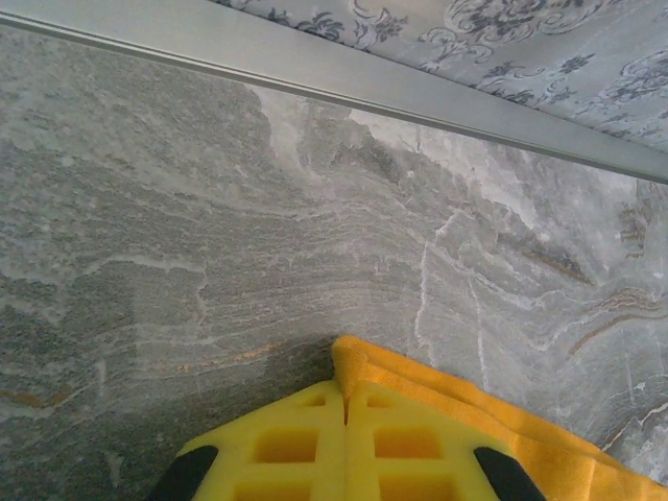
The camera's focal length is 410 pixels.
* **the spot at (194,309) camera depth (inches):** 3.4
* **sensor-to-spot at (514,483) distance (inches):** 2.1
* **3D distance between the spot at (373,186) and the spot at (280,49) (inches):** 2.1
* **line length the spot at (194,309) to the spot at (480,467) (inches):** 2.4
